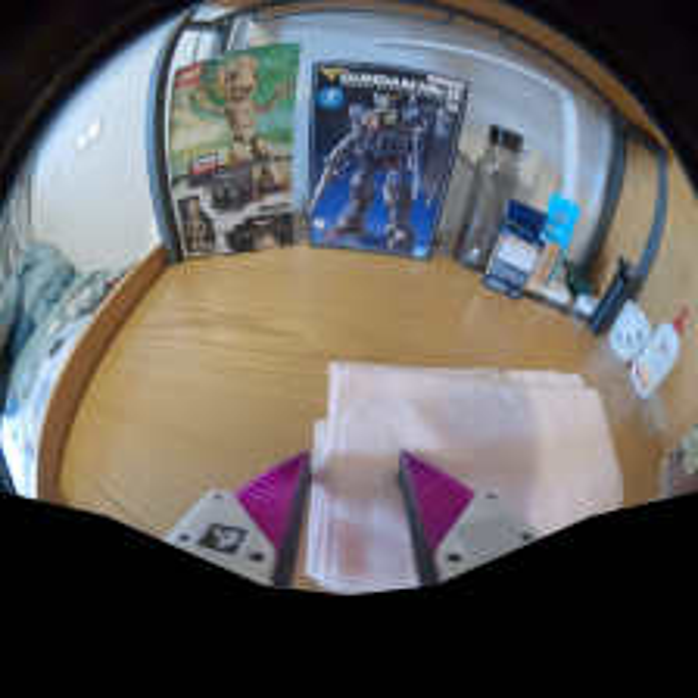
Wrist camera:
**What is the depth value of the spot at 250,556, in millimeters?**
61 mm.

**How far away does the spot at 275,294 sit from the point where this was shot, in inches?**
13.0 in.

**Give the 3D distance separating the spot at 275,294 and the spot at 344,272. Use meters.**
0.102 m.

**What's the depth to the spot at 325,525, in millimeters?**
164 mm.

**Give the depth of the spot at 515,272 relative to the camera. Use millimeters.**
342 mm.

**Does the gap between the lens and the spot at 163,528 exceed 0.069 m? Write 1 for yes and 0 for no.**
1

